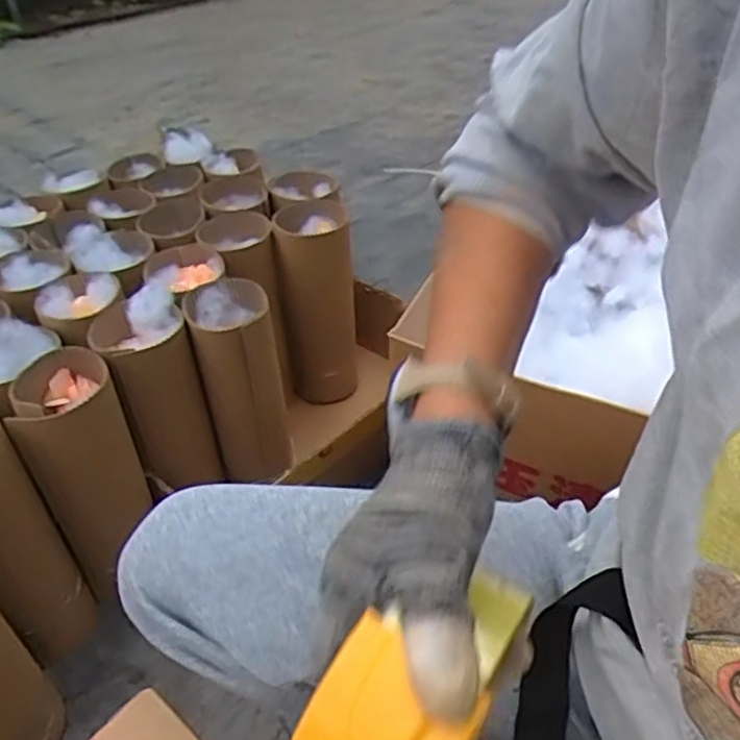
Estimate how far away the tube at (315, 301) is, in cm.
93.9
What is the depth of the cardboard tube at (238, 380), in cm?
79.8
